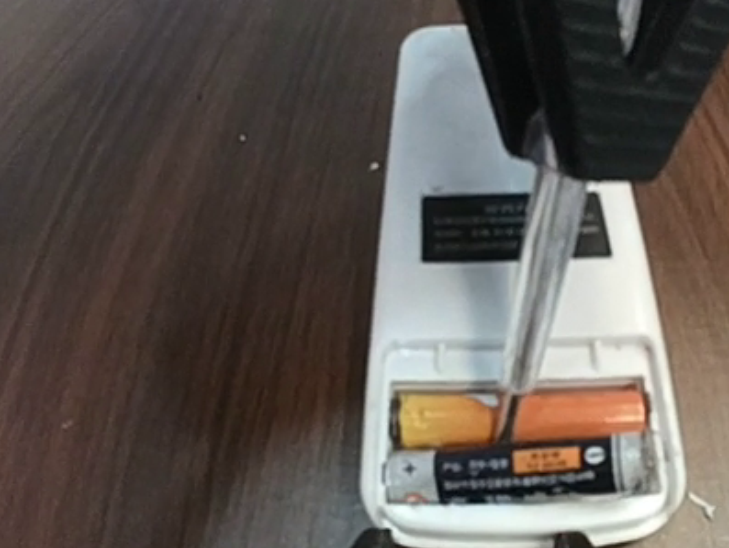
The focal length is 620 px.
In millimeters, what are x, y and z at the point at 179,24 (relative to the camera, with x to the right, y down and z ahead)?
(-77, -97, 226)

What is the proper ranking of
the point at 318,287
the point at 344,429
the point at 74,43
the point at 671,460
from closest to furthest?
the point at 671,460 → the point at 344,429 → the point at 318,287 → the point at 74,43

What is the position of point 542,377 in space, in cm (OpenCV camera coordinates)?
(2.9, 1.8, 9.9)

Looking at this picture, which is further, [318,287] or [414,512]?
[318,287]

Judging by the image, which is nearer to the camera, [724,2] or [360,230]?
[724,2]

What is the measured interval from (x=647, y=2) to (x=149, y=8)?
22.8 centimetres

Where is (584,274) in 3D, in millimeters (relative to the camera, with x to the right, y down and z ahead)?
(41, 0, 109)

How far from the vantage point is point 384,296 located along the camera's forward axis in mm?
114

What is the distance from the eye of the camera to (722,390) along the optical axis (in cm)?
10.9

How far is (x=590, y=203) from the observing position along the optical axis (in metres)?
0.119

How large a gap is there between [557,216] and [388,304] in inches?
1.55

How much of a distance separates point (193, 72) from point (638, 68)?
16.8 centimetres

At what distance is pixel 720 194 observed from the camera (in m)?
0.140

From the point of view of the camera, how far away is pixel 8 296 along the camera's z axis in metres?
0.150

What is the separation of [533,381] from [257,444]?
0.055 m

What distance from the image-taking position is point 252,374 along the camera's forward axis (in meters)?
0.128

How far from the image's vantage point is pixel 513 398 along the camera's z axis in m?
0.098

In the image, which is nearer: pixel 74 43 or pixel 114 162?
pixel 114 162

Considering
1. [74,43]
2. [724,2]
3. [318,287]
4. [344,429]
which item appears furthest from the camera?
[74,43]

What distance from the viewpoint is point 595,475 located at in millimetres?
91

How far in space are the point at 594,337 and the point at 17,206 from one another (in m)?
0.167

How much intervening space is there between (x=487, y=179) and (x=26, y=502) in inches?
4.77

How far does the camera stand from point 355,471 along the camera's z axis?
11.2 centimetres
